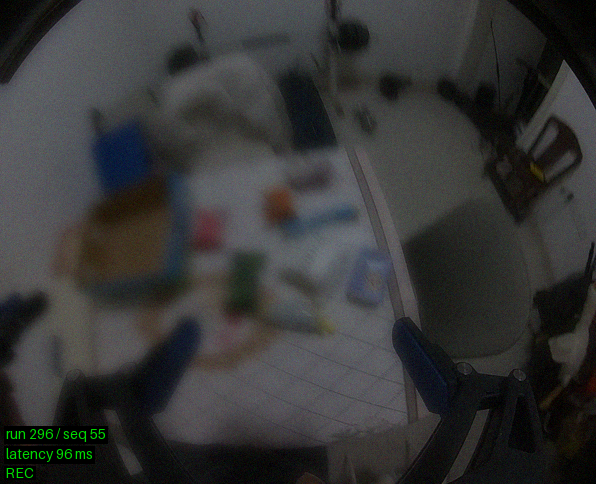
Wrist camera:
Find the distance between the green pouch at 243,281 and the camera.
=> 41.5 cm
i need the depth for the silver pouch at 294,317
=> 39.2 cm
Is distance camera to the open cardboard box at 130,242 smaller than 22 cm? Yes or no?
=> No
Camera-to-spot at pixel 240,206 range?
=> 51.4 cm
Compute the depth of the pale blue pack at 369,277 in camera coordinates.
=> 41.2 cm
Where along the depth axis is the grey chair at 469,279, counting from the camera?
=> 43.8 cm
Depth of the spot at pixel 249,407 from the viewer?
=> 36.5 cm
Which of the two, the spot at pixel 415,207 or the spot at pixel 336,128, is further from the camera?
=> The spot at pixel 336,128
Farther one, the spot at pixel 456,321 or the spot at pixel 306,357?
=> The spot at pixel 456,321
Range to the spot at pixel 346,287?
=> 43.5 cm
